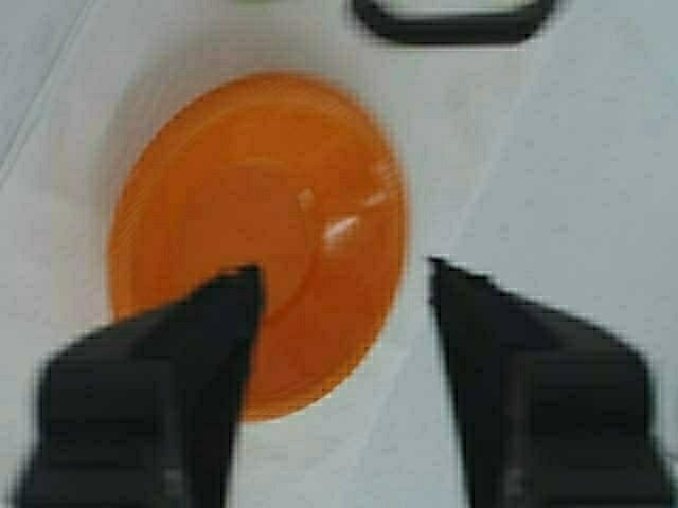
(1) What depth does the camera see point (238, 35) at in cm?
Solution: Roughly 32.8 centimetres.
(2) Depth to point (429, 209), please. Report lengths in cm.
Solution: Roughly 43.6 centimetres.
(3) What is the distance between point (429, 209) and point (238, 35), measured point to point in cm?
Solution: Roughly 16.8 centimetres.
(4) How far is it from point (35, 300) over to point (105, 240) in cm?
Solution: Roughly 3.9 centimetres.
